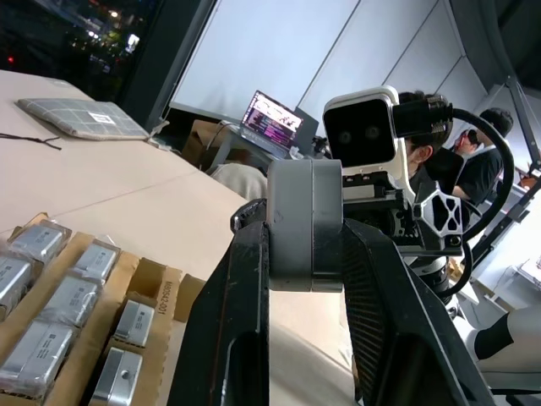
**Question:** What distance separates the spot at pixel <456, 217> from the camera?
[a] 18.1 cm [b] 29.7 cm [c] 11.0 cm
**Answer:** a

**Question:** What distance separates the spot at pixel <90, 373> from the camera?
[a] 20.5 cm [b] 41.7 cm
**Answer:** a

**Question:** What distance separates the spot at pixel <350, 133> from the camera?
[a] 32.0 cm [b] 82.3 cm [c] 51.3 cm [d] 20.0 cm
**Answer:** d

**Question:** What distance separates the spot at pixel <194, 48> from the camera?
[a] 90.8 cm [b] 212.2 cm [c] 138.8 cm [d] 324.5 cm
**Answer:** c

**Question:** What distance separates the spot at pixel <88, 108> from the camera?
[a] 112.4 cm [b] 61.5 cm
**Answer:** b

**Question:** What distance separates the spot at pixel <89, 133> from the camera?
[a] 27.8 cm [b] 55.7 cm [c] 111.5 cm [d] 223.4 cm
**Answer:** b

